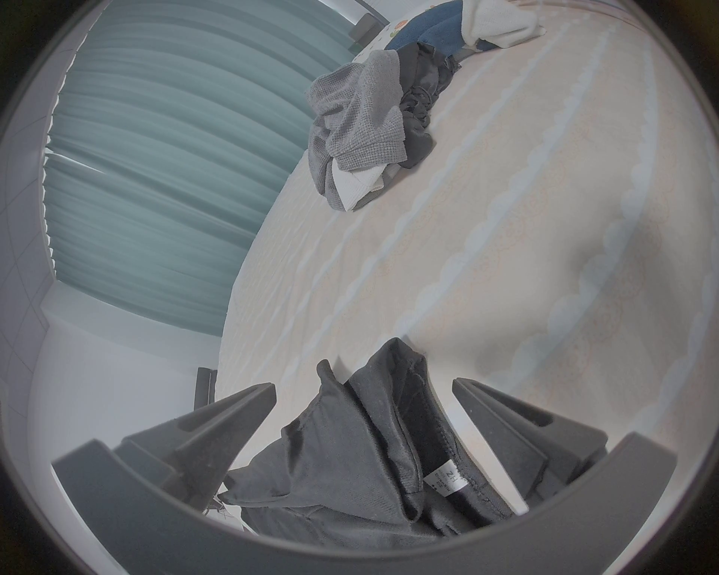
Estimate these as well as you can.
* **sensor-to-point at column 431, row 452 distance (inches):** 3.9
* **nearer item, the point at column 405, row 429 vs the point at column 435, row 138:** point at column 405, row 429
* **distance camera to the point at column 460, row 332 (inches):** 4.6
* **distance camera to the point at column 501, row 309 (inches):** 4.0
* **the point at column 474, row 328 camera range (inches):** 4.4
* **measured depth of the point at column 469, row 340 (inches):** 4.4
